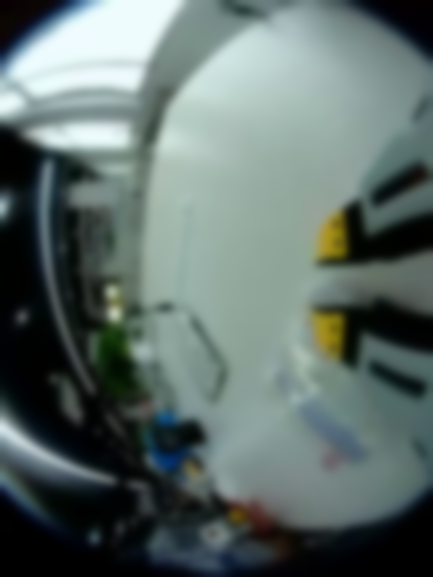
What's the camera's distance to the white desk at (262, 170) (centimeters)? 17.7 cm
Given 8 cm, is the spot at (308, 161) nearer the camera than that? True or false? false
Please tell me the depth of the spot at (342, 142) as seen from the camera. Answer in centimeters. 9.8 cm
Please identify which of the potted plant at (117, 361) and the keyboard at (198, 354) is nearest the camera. the keyboard
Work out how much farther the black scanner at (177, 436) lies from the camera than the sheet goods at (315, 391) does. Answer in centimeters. 21.0 cm
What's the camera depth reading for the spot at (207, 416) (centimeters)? 33.7 cm
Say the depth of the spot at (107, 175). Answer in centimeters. 436.3 cm
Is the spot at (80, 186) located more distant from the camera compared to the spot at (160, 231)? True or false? true
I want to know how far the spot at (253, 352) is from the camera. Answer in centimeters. 20.6 cm
